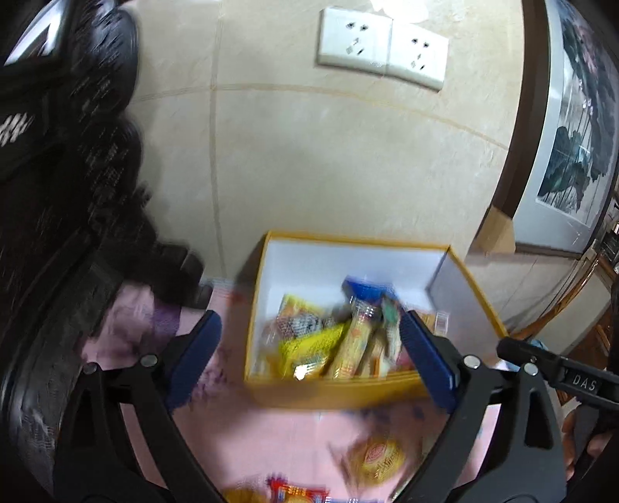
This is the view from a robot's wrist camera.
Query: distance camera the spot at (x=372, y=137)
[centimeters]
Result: 28.7 cm
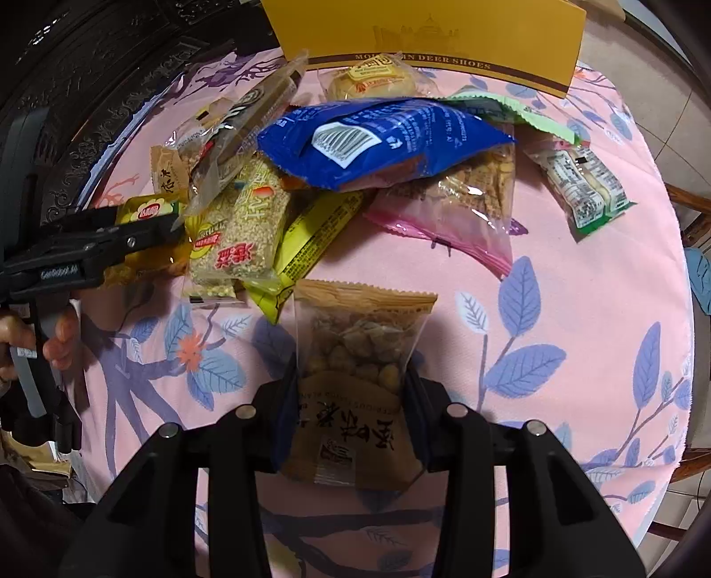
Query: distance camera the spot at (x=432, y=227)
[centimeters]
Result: 13.5 cm
